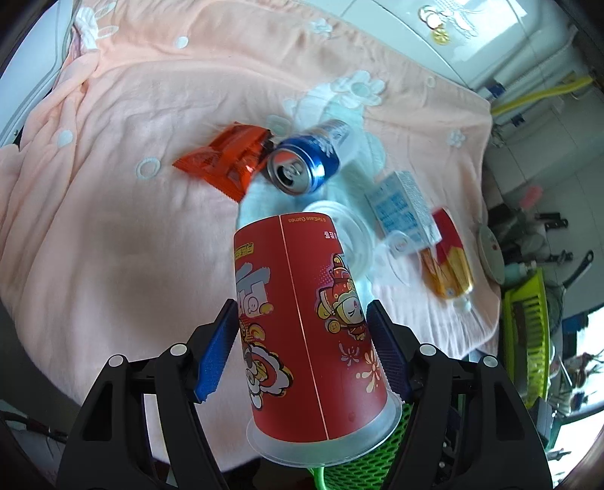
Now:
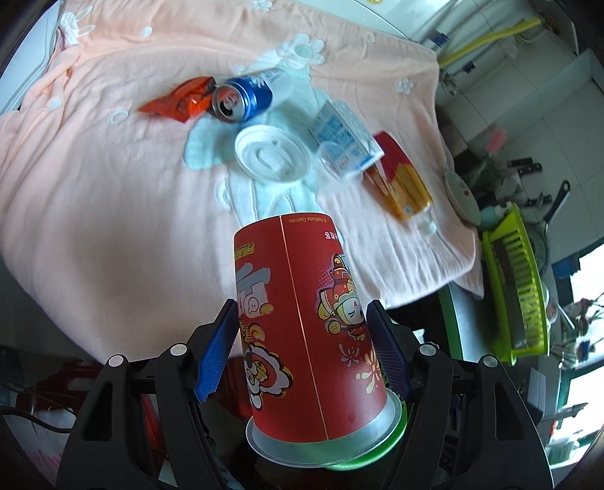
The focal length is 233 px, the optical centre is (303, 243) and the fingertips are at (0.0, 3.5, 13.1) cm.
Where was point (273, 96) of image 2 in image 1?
[339, 164]
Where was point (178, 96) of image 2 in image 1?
[229, 158]
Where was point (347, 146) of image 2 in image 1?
[408, 229]
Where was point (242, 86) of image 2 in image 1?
[308, 153]
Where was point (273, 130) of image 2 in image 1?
[335, 206]
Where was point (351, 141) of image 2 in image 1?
[414, 225]
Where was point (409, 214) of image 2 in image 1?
[450, 296]
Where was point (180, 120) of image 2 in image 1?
[233, 196]
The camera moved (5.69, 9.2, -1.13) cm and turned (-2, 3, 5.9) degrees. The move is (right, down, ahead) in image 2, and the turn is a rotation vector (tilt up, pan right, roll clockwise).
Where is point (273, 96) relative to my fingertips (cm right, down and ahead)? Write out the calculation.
Match in image 1: (339, 164)
Lens distortion: too large to triangulate
Estimated depth ~ 25.9 cm
Right of the camera ~ -3.9 cm
Down from the camera ~ -19.2 cm
Offset = (right, down, depth) - fingertips = (-3.9, -19.2, 25.9) - (0.0, 3.5, 13.1) = (-3.9, -22.7, 12.8) cm
Between the fingers? no
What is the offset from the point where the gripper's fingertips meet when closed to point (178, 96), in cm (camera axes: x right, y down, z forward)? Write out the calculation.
Match in image 1: (229, 158)
Lens distortion: too large to triangulate
Estimated depth ~ 19.7 cm
Right of the camera ~ -14.2 cm
Down from the camera ~ -16.7 cm
Offset = (right, down, depth) - fingertips = (-14.2, -16.7, 19.7) - (0.0, 3.5, 13.1) = (-14.2, -20.2, 6.6) cm
Between the fingers? no
